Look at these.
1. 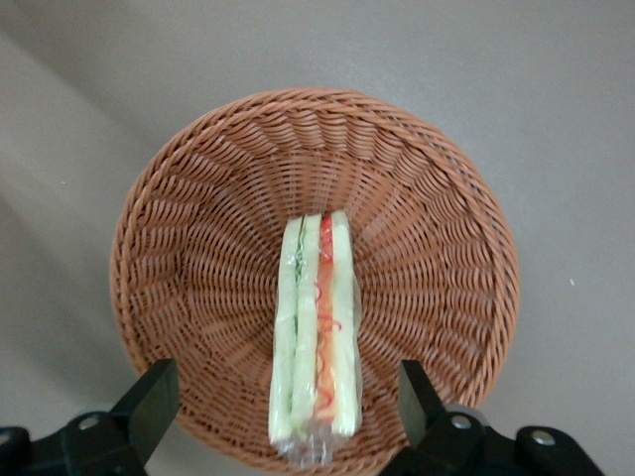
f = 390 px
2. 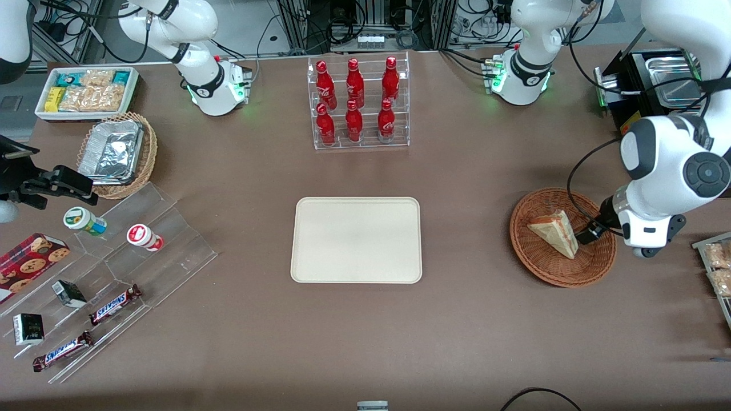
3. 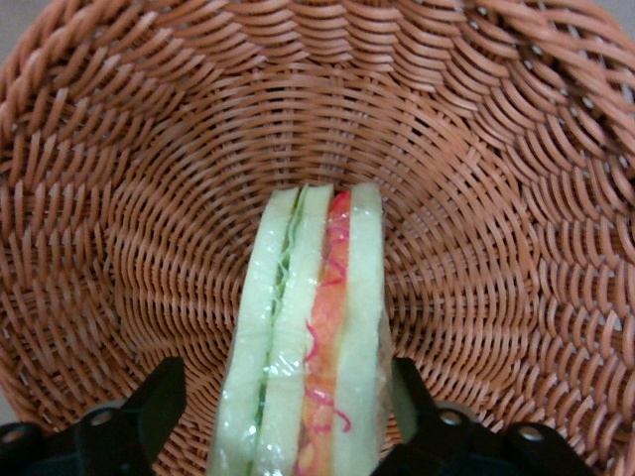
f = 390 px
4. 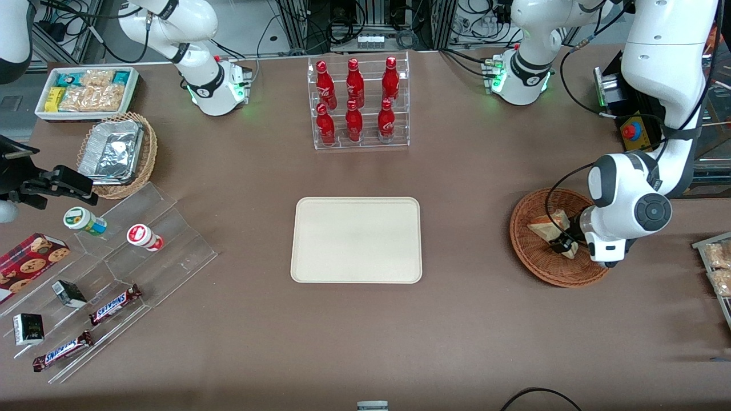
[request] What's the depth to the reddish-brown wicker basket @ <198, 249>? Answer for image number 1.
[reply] 32.1 cm
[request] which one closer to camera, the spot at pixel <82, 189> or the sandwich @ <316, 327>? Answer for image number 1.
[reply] the sandwich @ <316, 327>
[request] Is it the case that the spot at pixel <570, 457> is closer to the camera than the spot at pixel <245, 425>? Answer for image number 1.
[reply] yes
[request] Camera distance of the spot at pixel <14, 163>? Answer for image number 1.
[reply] 32.9 cm
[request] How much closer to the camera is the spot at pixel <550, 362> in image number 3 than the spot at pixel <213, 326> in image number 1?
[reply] 15.6 cm
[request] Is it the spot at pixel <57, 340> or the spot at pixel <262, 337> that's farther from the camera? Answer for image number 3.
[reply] the spot at pixel <57, 340>
